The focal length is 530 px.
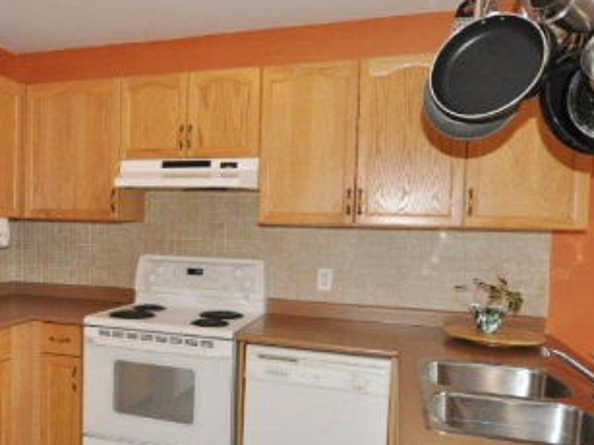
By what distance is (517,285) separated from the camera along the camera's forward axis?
2773mm

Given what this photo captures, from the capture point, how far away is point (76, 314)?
264 cm

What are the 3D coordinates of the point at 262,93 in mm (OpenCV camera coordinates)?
(-194, -638, 2683)

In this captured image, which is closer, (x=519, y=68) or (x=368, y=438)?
(x=519, y=68)

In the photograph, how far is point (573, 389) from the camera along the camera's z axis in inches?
74.7

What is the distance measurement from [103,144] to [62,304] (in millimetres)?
974

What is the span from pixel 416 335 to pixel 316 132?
107 centimetres

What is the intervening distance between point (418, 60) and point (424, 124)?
0.29m

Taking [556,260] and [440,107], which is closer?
[440,107]

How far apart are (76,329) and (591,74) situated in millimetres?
2309

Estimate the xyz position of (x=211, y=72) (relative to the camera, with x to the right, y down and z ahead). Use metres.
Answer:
(-0.45, -0.76, 2.71)

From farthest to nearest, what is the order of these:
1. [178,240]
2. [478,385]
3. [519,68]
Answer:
[178,240] → [478,385] → [519,68]

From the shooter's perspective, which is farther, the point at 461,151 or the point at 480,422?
the point at 461,151

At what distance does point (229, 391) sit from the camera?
2.34 m

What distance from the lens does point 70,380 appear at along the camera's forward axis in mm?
2543

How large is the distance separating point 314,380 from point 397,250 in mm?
883

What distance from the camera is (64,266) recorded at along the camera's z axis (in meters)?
3.16

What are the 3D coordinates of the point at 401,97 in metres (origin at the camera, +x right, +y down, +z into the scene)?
(0.45, -0.57, 2.59)

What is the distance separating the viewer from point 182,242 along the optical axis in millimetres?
3010

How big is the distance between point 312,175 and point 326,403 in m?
1.07

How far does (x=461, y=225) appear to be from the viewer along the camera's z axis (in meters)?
2.56

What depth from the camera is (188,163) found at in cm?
264

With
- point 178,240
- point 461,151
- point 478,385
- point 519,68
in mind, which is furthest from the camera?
point 178,240
